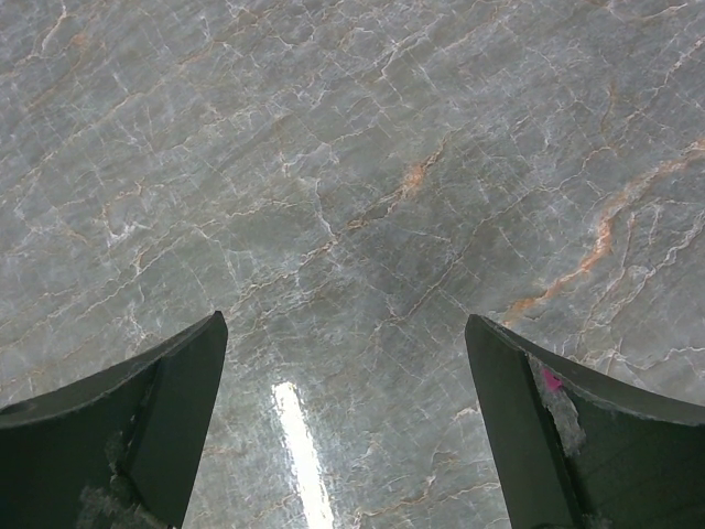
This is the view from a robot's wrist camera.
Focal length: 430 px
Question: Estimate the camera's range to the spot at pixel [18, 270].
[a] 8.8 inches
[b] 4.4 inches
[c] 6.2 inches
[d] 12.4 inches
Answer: d

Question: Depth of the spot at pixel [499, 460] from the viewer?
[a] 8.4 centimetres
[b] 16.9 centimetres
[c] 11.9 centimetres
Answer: c

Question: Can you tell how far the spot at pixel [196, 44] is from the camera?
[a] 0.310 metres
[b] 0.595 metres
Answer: a

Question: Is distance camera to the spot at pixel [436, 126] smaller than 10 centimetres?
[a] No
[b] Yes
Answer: a

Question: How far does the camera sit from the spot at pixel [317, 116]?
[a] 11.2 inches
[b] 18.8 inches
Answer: a

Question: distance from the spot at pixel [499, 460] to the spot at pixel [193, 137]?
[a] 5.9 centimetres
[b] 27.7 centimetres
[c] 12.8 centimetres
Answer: b

